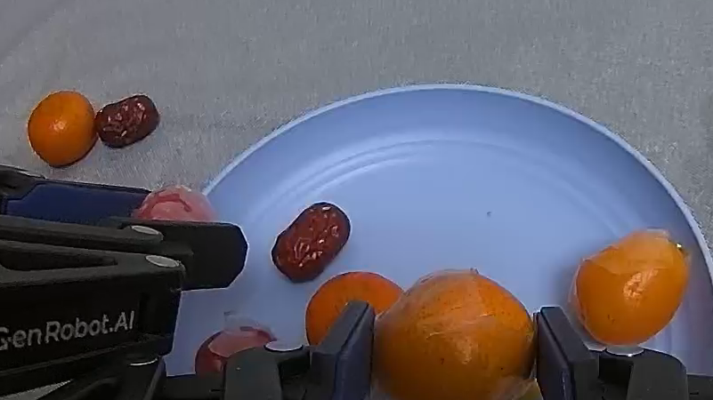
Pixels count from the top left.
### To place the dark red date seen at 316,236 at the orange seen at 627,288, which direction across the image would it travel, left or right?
Right

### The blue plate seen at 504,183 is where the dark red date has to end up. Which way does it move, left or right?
Right

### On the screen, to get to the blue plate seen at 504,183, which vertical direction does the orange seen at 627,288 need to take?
Up

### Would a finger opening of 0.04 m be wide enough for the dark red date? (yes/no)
Yes

